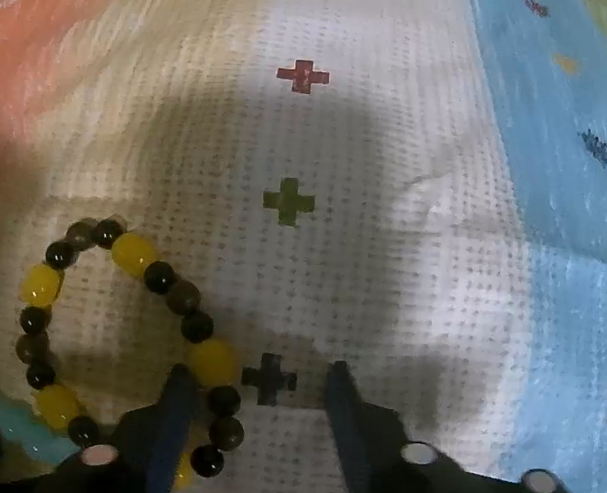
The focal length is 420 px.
measured depth of the spot at pixel (367, 323)	123 mm
the spot at pixel (207, 194) distance to camera	135 mm
camera range to the spot at pixel (274, 34)	164 mm
